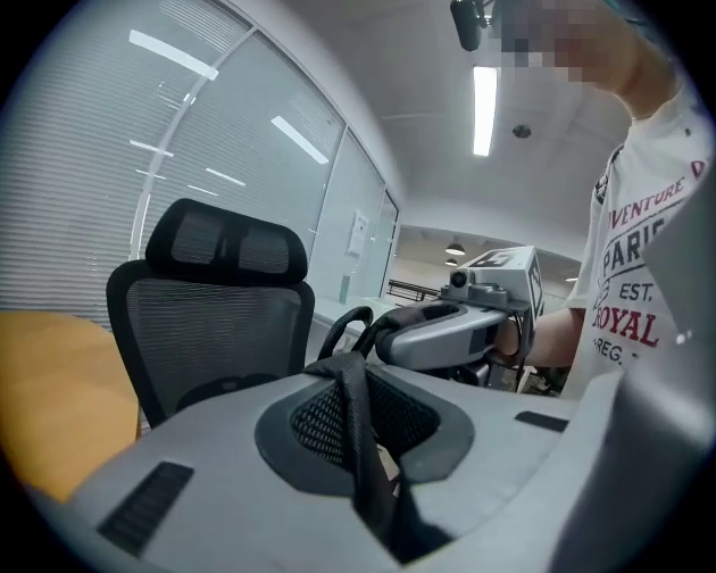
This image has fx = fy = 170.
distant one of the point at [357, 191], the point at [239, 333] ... the point at [357, 191]
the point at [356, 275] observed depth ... 2.01 m
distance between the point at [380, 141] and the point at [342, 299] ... 1.94 m
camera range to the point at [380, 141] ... 1.71 m
